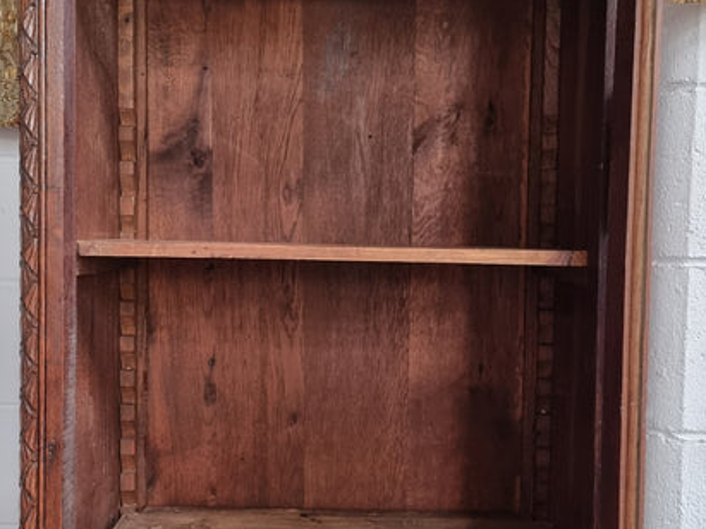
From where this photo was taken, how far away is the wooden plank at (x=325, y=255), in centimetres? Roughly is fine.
About 123 cm
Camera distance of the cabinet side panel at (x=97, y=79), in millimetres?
About 1367 mm
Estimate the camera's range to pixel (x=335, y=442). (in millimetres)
About 1525 mm
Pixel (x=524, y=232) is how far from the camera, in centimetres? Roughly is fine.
About 149 cm
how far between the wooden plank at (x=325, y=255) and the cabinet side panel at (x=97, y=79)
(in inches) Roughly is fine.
About 15 in
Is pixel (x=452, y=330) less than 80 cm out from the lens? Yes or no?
No
